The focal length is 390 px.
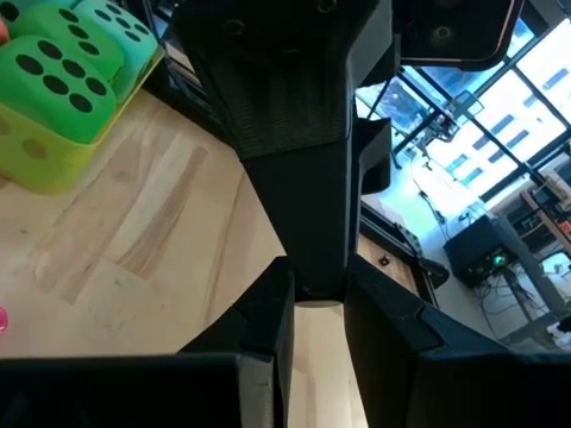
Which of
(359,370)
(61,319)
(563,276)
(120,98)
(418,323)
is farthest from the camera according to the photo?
(563,276)

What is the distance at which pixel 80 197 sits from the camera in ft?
1.08

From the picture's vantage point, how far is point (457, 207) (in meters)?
4.19

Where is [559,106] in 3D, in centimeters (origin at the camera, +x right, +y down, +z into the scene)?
(311.2, -122.0, 431.9)

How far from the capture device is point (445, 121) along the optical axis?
15.068 feet

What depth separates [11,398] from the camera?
3.4 centimetres

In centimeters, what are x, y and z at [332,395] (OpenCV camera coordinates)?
(4.5, 17.2, 36.5)

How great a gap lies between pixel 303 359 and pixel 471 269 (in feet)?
10.96

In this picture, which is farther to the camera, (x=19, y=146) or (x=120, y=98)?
(x=120, y=98)

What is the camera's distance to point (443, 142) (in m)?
4.66

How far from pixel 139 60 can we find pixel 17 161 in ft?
0.56

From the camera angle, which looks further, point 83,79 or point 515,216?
point 515,216

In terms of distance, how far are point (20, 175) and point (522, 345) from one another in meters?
3.62

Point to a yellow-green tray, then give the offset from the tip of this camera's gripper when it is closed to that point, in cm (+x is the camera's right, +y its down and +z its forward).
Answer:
(42, 161), offset (-19.0, -5.7, 17.4)

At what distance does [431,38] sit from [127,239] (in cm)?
28.1

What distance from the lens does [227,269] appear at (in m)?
0.39

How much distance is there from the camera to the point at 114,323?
27.7cm

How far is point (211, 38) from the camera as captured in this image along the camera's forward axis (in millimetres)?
99
